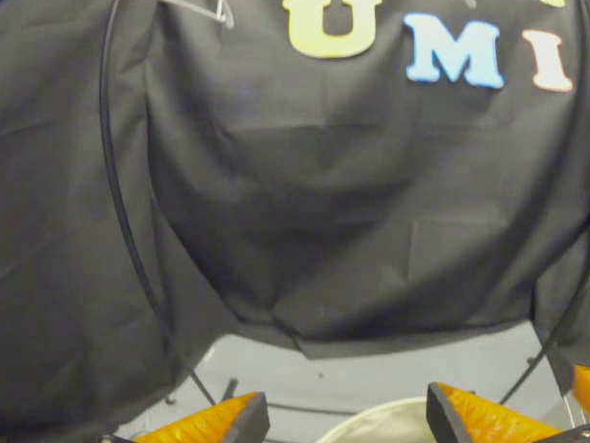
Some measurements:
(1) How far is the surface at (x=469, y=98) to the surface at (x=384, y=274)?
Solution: 72.6 cm
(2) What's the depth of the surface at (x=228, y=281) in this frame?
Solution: 112.1 cm
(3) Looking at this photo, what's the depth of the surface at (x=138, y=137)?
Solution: 93.3 cm
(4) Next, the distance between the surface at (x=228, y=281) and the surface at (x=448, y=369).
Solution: 88.0 cm
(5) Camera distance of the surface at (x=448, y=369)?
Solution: 85.4 cm
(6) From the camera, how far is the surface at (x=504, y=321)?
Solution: 94.9 cm
